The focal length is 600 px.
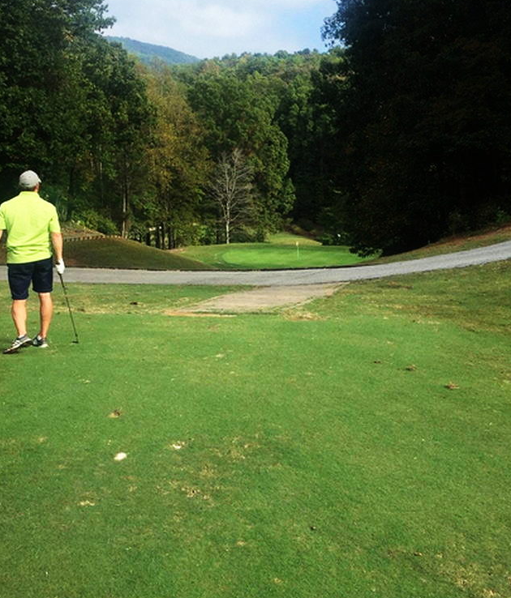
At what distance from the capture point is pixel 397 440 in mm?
3699

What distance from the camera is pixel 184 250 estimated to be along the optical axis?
4627cm

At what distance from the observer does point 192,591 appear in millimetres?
2309

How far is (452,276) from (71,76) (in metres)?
26.6

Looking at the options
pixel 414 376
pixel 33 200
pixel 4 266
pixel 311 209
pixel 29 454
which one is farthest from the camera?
pixel 311 209

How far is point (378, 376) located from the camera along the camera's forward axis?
505cm

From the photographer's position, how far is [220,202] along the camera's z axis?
60974 millimetres

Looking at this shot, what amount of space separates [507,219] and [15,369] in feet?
64.0

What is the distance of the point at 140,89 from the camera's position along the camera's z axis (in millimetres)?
41779

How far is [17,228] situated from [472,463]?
4.83 m

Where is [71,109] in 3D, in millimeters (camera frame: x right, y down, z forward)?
(-9329, -9632, 30474)

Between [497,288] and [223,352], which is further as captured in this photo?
[497,288]

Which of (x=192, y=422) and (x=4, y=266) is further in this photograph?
(x=4, y=266)

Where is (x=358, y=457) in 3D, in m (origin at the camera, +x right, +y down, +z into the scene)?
(0.61, 0.93, 3.47)

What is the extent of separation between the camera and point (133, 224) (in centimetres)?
5553

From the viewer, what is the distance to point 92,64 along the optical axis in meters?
37.1

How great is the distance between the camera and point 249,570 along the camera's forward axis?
2.44 m

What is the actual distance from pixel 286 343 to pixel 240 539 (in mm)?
3659

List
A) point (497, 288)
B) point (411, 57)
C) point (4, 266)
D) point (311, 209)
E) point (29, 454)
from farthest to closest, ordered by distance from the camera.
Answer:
point (311, 209) → point (411, 57) → point (4, 266) → point (497, 288) → point (29, 454)

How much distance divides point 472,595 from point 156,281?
44.4 feet

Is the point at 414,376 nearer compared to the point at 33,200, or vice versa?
the point at 414,376

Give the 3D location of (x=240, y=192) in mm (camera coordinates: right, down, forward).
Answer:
(-1519, -10928, 60977)

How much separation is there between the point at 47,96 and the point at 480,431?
30.2 metres
